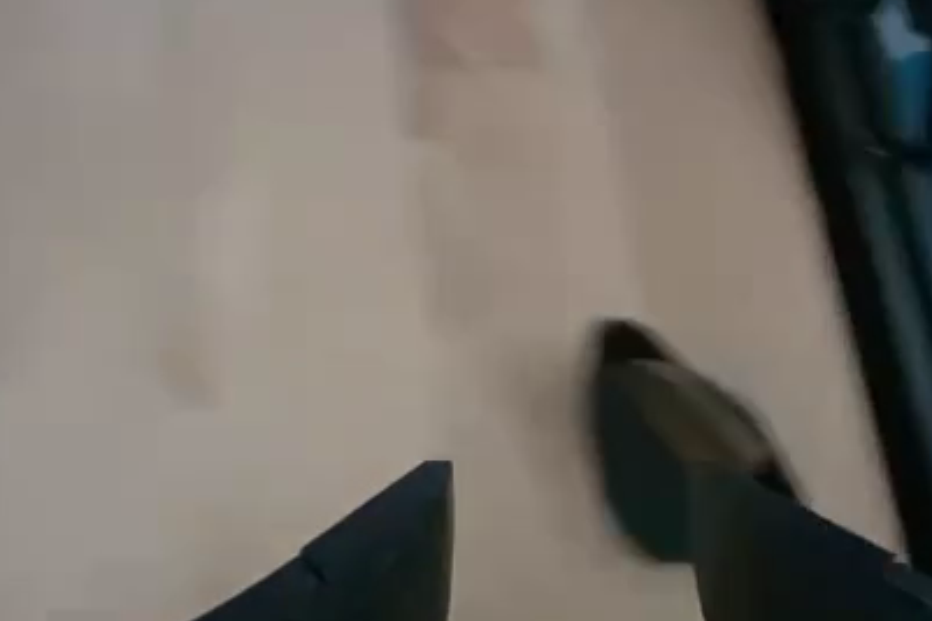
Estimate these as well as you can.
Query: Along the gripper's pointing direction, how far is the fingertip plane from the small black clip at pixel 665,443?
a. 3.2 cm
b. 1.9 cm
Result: a
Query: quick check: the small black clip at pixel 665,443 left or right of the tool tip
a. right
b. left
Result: a
